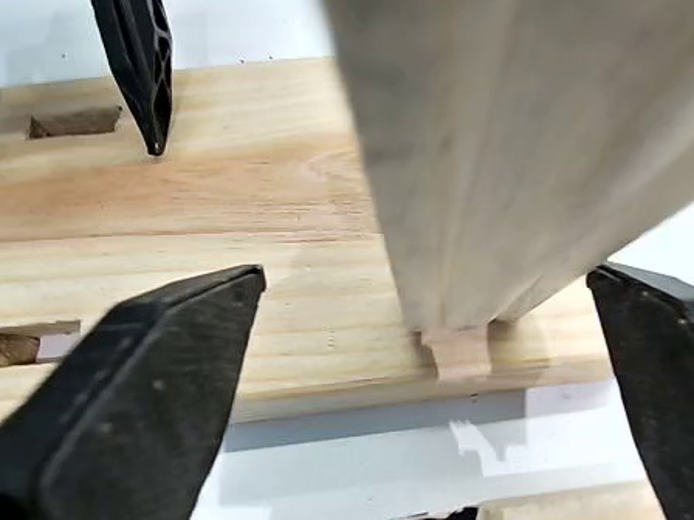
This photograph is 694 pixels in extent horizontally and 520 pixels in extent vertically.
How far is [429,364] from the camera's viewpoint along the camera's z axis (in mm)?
148

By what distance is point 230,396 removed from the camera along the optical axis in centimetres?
8.9

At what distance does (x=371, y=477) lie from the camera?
0.501ft

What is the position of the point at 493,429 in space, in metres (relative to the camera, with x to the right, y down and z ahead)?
(0.048, 0.056, 0.151)

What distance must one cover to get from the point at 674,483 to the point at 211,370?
74 millimetres

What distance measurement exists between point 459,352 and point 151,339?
0.10m

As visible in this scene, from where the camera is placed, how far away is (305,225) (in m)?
0.17

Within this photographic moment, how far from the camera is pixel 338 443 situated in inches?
6.25

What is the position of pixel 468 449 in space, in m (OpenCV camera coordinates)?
(0.040, 0.062, 0.150)

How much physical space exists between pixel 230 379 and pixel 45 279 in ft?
0.40

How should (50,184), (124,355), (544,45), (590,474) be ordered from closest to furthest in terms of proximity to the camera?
(544,45)
(124,355)
(590,474)
(50,184)

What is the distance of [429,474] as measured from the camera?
0.491 feet

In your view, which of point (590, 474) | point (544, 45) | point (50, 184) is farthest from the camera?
point (50, 184)

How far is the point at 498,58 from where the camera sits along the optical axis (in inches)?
1.62

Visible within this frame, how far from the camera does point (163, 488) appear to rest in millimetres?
70

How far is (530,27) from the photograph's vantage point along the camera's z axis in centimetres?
3.7

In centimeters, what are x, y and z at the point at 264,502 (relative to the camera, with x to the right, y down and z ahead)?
(-2.6, 7.7, 15.7)

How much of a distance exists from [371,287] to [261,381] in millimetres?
46

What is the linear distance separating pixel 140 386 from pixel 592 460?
137 mm

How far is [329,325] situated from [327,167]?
6.3 cm

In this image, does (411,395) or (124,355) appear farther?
(411,395)

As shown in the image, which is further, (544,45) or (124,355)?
(124,355)

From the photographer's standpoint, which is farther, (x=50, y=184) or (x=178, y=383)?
(x=50, y=184)
